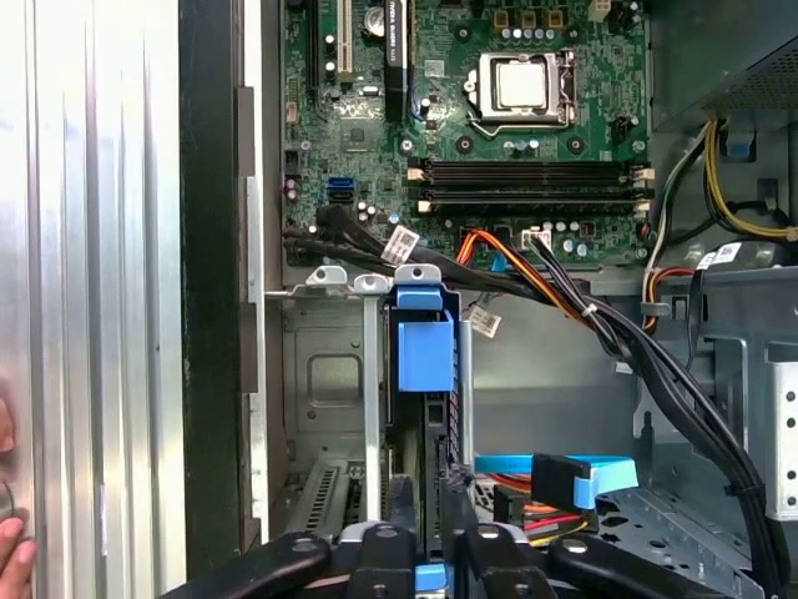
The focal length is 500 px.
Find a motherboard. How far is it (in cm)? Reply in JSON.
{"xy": [444, 119], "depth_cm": 32.7}
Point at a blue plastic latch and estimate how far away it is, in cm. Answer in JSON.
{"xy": [425, 342], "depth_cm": 18.5}
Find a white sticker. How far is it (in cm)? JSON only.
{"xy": [400, 246], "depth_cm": 25.5}
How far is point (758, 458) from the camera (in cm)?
23.6
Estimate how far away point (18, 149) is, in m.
0.335
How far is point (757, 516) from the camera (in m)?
0.210
